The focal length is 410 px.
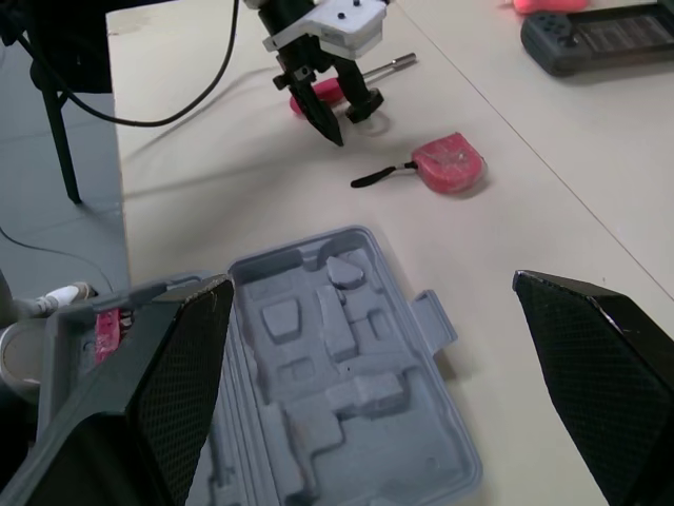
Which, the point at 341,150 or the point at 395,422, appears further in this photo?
the point at 341,150

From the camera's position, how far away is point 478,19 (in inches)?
21.40

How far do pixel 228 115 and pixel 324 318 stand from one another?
0.271 metres

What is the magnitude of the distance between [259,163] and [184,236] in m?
0.103

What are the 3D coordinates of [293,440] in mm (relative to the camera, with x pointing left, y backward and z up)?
(29, -250, -116)

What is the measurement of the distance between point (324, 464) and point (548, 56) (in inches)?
18.59

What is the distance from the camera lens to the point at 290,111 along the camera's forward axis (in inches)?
17.56

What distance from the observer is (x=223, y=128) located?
17.13 inches

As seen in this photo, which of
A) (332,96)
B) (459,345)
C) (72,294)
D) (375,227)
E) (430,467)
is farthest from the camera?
(72,294)

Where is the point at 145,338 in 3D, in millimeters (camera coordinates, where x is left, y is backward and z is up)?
(32, -66, -14)

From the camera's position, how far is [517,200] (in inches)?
14.44

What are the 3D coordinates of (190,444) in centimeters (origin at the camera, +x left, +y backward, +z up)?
(2.7, -7.2, -3.4)

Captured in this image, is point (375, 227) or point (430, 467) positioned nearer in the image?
point (430, 467)

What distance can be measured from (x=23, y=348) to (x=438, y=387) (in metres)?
0.342

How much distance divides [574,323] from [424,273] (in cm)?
24.8

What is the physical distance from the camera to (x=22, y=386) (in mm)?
332

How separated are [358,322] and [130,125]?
1.115 feet

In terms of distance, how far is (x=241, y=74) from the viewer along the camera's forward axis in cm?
48.6

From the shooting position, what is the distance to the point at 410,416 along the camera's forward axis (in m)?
0.260

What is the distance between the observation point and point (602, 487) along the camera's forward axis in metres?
0.071

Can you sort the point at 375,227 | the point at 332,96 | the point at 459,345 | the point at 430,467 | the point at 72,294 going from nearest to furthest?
1. the point at 430,467
2. the point at 459,345
3. the point at 375,227
4. the point at 332,96
5. the point at 72,294

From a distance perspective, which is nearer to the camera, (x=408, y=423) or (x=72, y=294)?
(x=408, y=423)

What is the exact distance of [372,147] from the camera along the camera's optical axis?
1.347 feet
